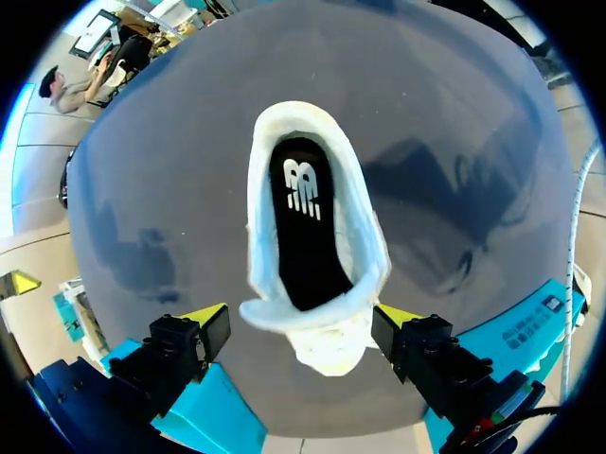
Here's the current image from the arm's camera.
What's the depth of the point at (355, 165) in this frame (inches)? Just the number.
5
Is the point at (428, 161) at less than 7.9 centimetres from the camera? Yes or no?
no
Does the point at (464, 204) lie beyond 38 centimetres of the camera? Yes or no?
no
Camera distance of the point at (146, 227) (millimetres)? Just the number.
268
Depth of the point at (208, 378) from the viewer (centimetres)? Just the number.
25
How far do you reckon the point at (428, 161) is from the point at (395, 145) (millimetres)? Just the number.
46
